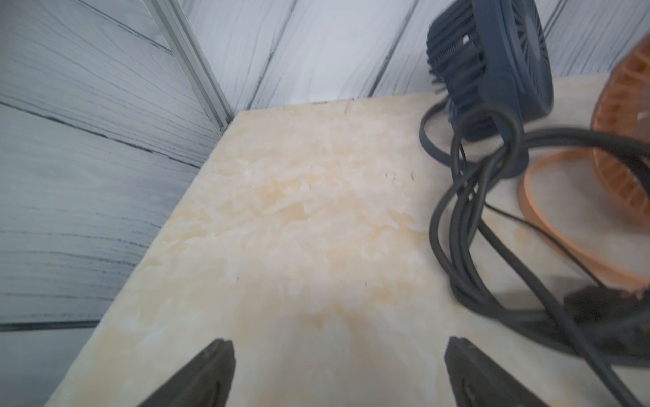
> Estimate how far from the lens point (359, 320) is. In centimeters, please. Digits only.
16.5
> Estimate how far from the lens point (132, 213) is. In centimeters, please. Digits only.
27.7
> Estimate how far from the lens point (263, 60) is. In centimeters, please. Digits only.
35.4
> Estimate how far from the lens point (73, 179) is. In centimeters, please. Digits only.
22.7
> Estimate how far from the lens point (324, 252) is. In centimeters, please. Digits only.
20.1
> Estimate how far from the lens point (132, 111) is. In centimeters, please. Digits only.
28.2
